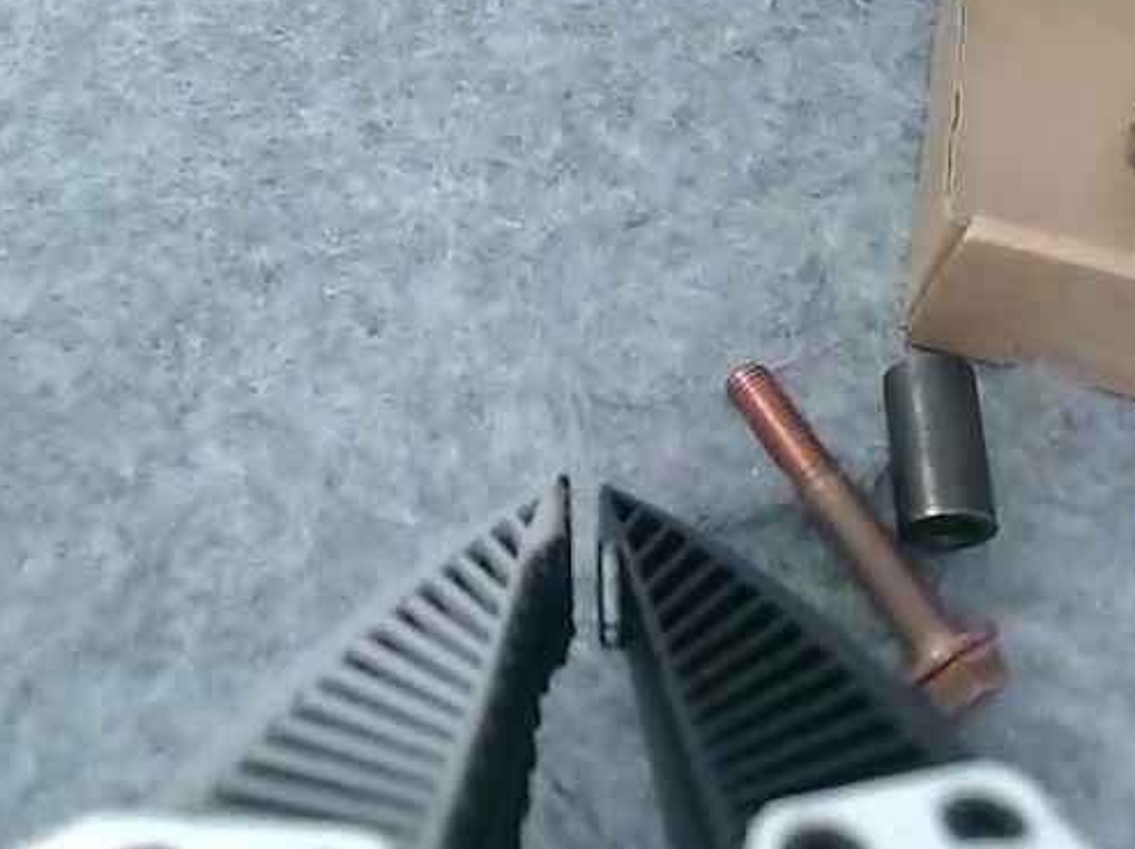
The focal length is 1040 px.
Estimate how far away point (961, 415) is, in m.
0.182
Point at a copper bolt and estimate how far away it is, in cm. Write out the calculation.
Position in the image: (958, 670)
Endpoints: (730, 400), (987, 695)
Size in pixels = sqrt((987 - 730)^2 + (695 - 400)^2) = 391 px
Real size ≈ 6.5 cm
Distance = focal length * real size / size in pixels = 1040 * 6.5 / 391 = 17.3 cm
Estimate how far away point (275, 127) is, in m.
0.204
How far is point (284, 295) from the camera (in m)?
0.190
